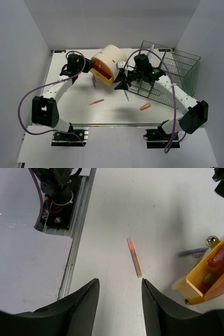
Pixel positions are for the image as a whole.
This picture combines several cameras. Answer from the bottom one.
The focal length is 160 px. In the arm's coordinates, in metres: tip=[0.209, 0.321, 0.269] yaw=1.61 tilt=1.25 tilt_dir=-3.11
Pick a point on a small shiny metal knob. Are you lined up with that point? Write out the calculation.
Small shiny metal knob: at (212, 241)
Going straight down, the gripper lands at: (123, 308)
Error right in the picture ≈ 0.165 m
Error up in the picture ≈ 0.106 m
Picture right, in the arm's axes = (cos(yaw), sin(yaw)) = (cos(1.61), sin(1.61)) = (-0.039, 0.999)
Picture up, in the arm's axes = (-sin(yaw), cos(yaw)) = (-0.999, -0.039)
Move = error right · picture right + error up · picture up = 0.165 · (-0.039, 0.999) + 0.106 · (-0.999, -0.039) = (-0.112, 0.161) m
Target = tip + move = (0.209, 0.321) + (-0.112, 0.161) = (0.097, 0.482) m
Distance to move = √((-0.112)² + 0.161²) = 0.196 m
Lined up (within 0.02 m)? 0.196 ≥ 0.02, so no
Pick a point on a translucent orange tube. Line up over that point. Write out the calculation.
Translucent orange tube: at (223, 253)
Going straight down, the gripper lands at: (123, 308)
Error right in the picture ≈ 0.195 m
Error up in the picture ≈ 0.090 m
Picture right, in the arm's axes = (cos(yaw), sin(yaw)) = (cos(1.61), sin(1.61)) = (-0.039, 0.999)
Picture up, in the arm's axes = (-sin(yaw), cos(yaw)) = (-0.999, -0.039)
Move = error right · picture right + error up · picture up = 0.195 · (-0.039, 0.999) + 0.090 · (-0.999, -0.039) = (-0.098, 0.191) m
Target = tip + move = (0.209, 0.321) + (-0.098, 0.191) = (0.111, 0.512) m
Distance to move = √((-0.098)² + 0.191²) = 0.215 m
Lined up before the move (within 0.02 m)? 0.215 ≥ 0.02, so no
